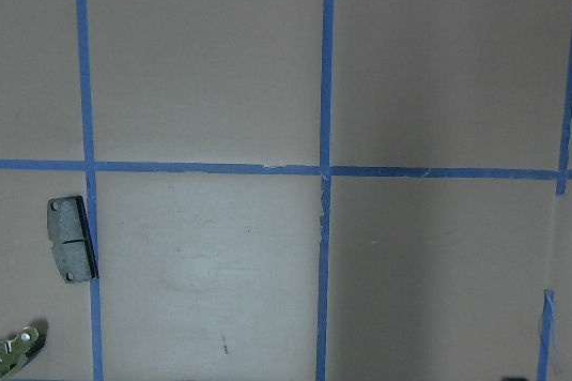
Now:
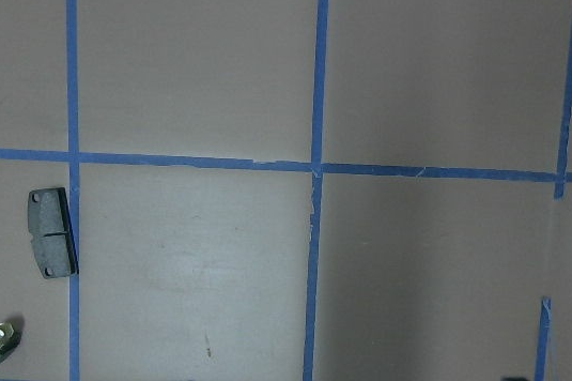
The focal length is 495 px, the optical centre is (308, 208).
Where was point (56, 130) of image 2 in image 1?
[71, 140]
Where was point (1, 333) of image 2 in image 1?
[27, 336]
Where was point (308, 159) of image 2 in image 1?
[317, 163]
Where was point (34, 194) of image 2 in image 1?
[53, 202]
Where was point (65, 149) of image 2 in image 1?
[81, 158]
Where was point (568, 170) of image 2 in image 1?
[569, 168]
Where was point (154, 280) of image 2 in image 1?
[171, 283]
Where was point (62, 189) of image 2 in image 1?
[80, 198]
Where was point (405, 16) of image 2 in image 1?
[409, 21]
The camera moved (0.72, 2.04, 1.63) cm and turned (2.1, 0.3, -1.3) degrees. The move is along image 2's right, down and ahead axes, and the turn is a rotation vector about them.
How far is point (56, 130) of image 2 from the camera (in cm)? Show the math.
In image 1: (71, 140)
Lens distortion: small
Corrected for the turn = (71, 140) rotated by (-2.1, -0.3, 1.3) degrees = (70, 153)
Shift in y = 153 - 130 = 23 px
Pixels from centre = 153 - 208 = -55 px
Depth = (focal length × move down - pixels from centre × move ahead) / shift = (495 × 2.04 - (-55) × 1.63) / 23 = (1009.8 - (-89.65)) / 23 = 1099.45 / 23 = 47.8 cm
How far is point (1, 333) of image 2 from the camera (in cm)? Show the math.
In image 1: (27, 336)
Lens distortion: small
Corrected for the turn = (27, 336) rotated by (-2.1, -0.3, 1.3) degrees = (18, 349)
Shift in x = 18 - 1 = 17 px
Pixels from centre = 18 - 308 = -290 px
Depth = (focal length × move right - pixels from centre × move ahead) / shift = (495 × 0.72 - (-290) × 1.63) / 17 = (356.4 - (-472.7)) / 17 = 829.1 / 17 = 48.8 cm
